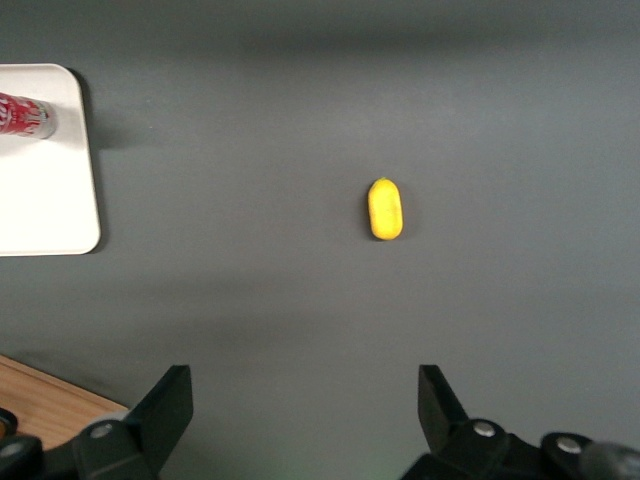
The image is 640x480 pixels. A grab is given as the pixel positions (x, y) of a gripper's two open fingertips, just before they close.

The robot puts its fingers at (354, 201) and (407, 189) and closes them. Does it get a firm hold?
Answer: Yes

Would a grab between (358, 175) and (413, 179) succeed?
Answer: No

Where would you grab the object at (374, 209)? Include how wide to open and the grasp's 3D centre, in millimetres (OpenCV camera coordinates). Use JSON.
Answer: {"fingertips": [[361, 211], [404, 206]], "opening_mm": 63, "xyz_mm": [83, -45, 553]}

